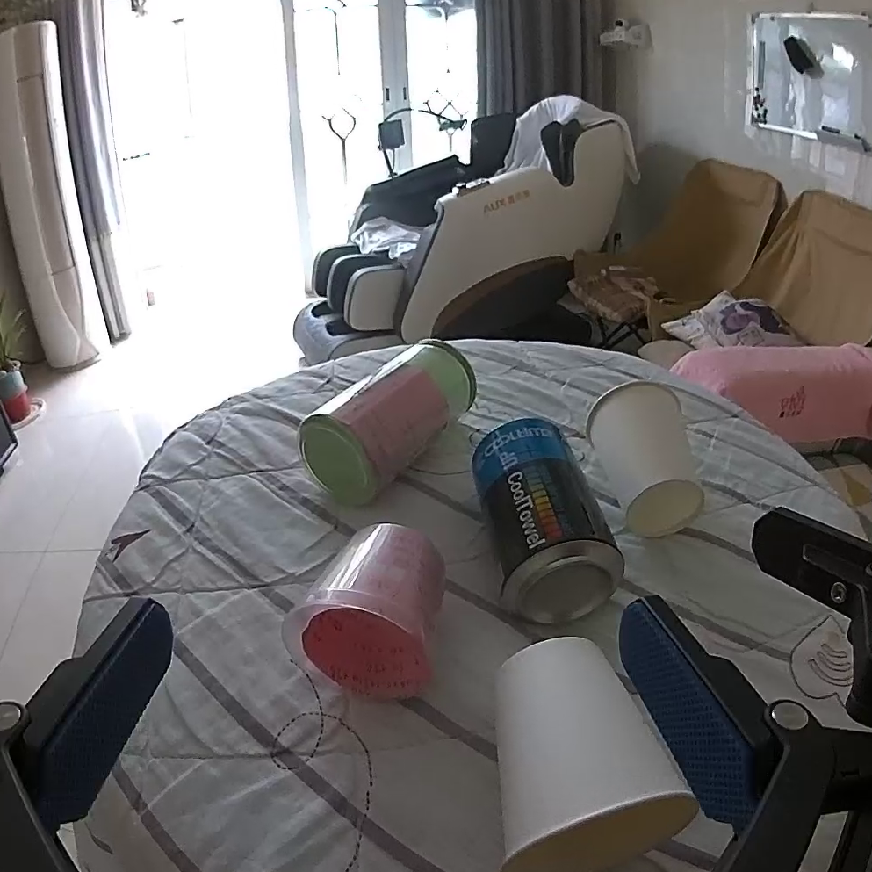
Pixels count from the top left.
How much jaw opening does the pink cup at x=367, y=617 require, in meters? Around 0.078 m
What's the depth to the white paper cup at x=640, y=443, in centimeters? Around 31.5 cm
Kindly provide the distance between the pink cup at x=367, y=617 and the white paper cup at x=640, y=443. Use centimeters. Around 20.9 cm
